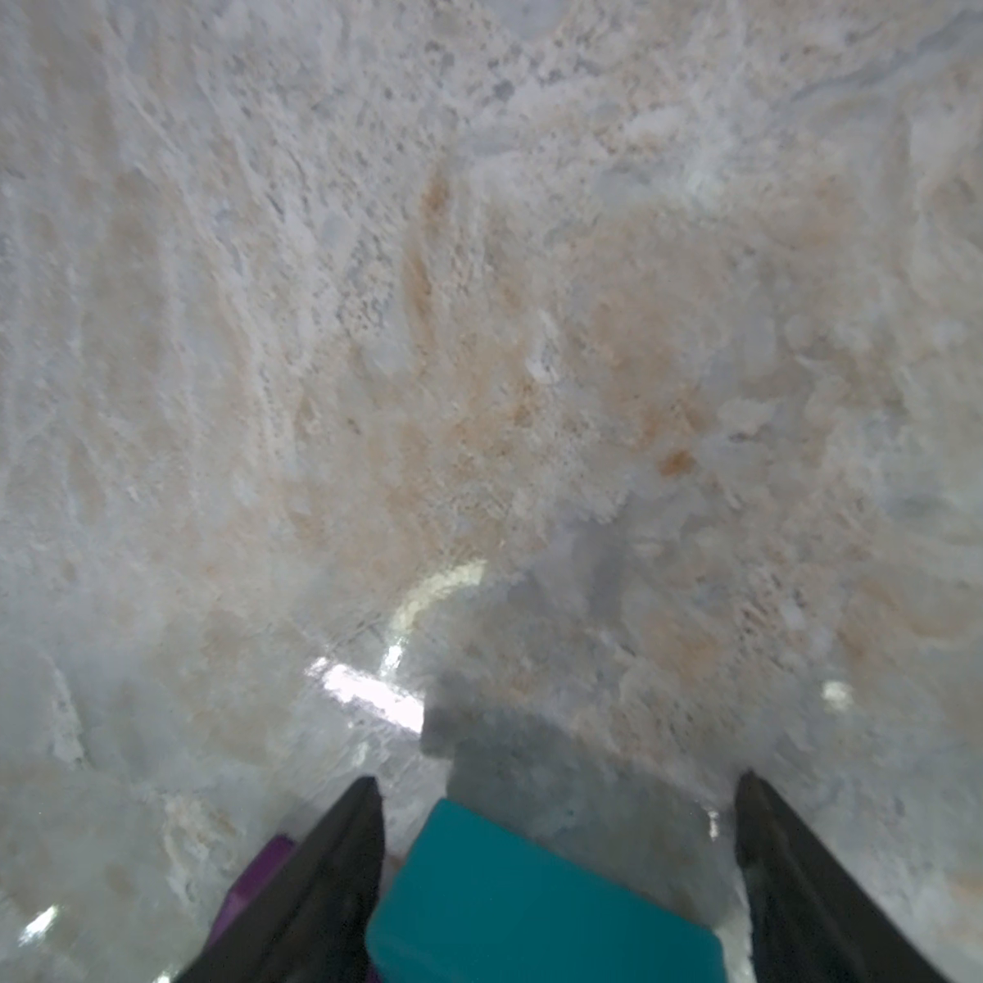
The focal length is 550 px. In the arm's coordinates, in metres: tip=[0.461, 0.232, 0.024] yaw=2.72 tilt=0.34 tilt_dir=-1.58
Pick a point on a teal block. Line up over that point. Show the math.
Teal block: pixel (490, 912)
Going straight down, the gripper lands at: (577, 774)
Gap right in the image ≈ -0.012 m
Gap up in the image ≈ -0.013 m
Image right, in the arm's axes = (cos(yaw), sin(yaw)) = (cos(2.72), sin(2.72)) = (-0.912, 0.409)
Image up, in the arm's axes = (-sin(yaw), cos(yaw)) = (-0.409, -0.912)
Move = gap right · image right + gap up · image up = -0.012 · (-0.912, 0.409) + (-0.013) · (-0.409, -0.912) = (0.016, 0.007) m
New position = tip + move = (0.461, 0.232) + (0.016, 0.007) = (0.477, 0.239) m
Distance to move = √(0.016² + 0.007²) = 0.017 m
Lined up to begin with (within 0.02 m)? 0.017 < 0.02, so yes
